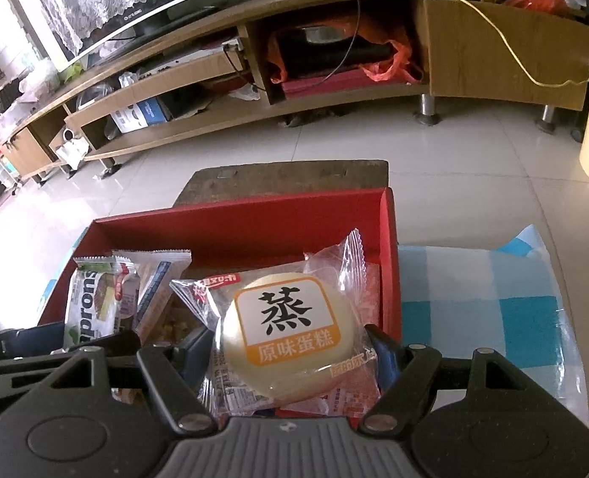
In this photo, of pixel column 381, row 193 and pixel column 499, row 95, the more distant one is pixel column 499, row 95.
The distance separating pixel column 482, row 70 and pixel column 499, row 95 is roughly 3 inches.
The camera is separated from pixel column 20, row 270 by 36 inches.
